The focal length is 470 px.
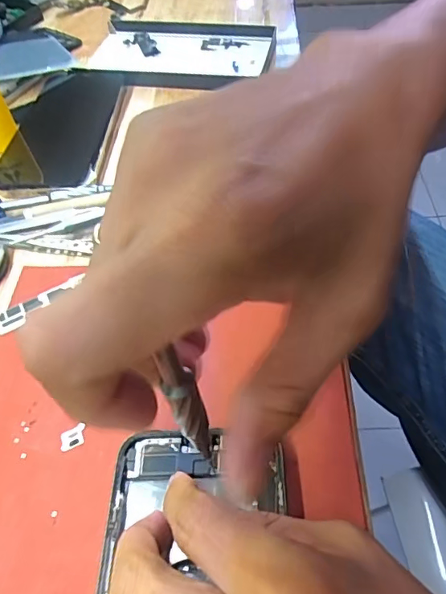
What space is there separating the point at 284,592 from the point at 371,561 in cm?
4.5

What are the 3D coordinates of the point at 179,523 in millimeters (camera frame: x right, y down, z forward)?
(-15, 79, 169)

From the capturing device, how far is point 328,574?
138 mm

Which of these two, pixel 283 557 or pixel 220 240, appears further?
pixel 283 557

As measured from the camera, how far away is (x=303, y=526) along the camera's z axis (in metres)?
0.180

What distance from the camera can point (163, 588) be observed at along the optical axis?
0.489 feet

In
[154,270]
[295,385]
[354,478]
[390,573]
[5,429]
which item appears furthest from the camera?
[5,429]

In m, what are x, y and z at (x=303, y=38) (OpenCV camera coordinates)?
(0.318, -1.026, 1.789)

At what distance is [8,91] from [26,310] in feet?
0.846

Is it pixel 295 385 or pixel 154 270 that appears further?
pixel 295 385

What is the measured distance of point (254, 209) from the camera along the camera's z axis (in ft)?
0.331

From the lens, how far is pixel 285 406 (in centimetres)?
13.1

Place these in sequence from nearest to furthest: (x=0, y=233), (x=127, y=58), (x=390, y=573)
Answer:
(x=390, y=573) < (x=0, y=233) < (x=127, y=58)

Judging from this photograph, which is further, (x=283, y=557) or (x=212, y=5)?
(x=212, y=5)

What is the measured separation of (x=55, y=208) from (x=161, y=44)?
0.821ft

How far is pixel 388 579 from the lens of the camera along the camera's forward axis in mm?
153

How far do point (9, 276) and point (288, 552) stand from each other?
0.248m

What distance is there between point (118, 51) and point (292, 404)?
1.544 feet

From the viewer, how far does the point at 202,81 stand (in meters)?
0.423

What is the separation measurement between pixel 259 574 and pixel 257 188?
109mm

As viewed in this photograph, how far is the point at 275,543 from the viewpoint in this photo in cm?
14.5

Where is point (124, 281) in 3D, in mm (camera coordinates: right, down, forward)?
(-21, -3, 99)

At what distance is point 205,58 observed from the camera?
47.2cm
